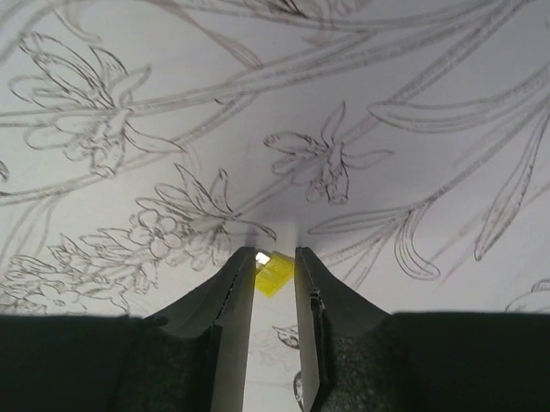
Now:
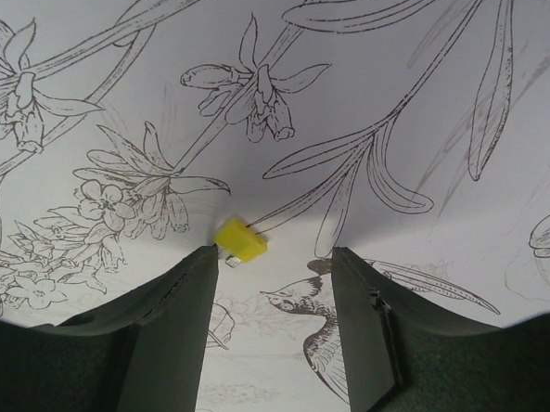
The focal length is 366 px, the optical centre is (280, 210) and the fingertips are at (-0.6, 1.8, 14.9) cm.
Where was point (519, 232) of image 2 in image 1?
[498, 304]
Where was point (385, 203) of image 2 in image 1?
[402, 268]
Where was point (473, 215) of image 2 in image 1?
[467, 287]
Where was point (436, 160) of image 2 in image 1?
[452, 240]
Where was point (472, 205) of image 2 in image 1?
[469, 279]
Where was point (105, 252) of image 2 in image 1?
[140, 275]
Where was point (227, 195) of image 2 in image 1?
[272, 242]
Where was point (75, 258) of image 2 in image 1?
[109, 276]
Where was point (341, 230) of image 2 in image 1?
[359, 285]
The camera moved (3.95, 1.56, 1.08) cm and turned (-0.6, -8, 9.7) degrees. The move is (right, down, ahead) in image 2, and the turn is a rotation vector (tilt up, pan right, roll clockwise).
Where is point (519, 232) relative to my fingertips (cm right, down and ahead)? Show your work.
Same point in image 1: (498, 304)
Lens distortion: small
Without the rotation = (498, 304) rotated by (0.6, 8, -9.7) degrees = (588, 263)
Shift in x = 588 − 519 = 69 px
Pixels from centre = 588 − 280 = 308 px
Depth = (focal length × move right − pixels from centre × move ahead) ÷ shift = (366 × 3.95 − 308 × 1.08) ÷ 69 = (1445.7 − 332.64) ÷ 69 = 1113.06 ÷ 69 = 16.1 cm
Right of the camera ≈ 10.7 cm
Down from the camera ≈ 1.0 cm
From the fingertips = (right, down, depth) − fingertips = (10.7, 1.0, 16.1) − (-0.6, 1.8, 14.9) = (11.3, -0.8, 1.2) cm
Is that point where the fingertips would close? no
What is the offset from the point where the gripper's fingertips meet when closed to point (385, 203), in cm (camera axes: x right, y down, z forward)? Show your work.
Same point in image 1: (402, 268)
Lens distortion: small
Without the rotation = (402, 268) rotated by (0.6, 8, -9.7) degrees = (470, 240)
Shift in x = 470 − 385 = 85 px
Pixels from centre = 470 − 280 = 190 px
Depth = (focal length × move right − pixels from centre × move ahead) ÷ shift = (366 × 3.95 − 190 × 1.08) ÷ 85 = (1445.7 − 205.2) ÷ 85 = 1240.5 ÷ 85 = 14.6 cm
Right of the camera = (x − centre x) × depth ÷ focal length = (385 − 280) × 14.6 ÷ 366 = 4.2 cm
Down from the camera = (y − centre y) × depth ÷ focal length = (203 − 210) × 14.6 ÷ 366 = -0.3 cm
From the fingertips = (right, down, depth) − fingertips = (4.2, -0.3, 14.6) − (-0.6, 1.8, 14.9) = (4.8, -2.1, -0.3) cm
Is that point where the fingertips would close? maybe
